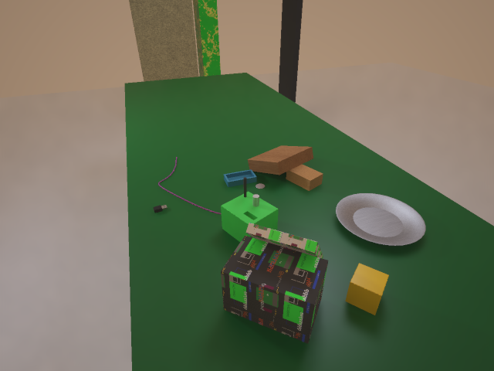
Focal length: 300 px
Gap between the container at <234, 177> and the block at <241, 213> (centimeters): 12.5
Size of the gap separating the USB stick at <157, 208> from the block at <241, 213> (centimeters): 15.2
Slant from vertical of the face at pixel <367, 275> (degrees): 90
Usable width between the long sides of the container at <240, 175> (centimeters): 3.4
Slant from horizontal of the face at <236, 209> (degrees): 1
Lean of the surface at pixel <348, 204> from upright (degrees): 71
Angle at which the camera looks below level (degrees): 32
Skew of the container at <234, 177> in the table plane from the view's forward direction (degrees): 72
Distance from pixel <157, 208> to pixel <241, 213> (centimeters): 22.7
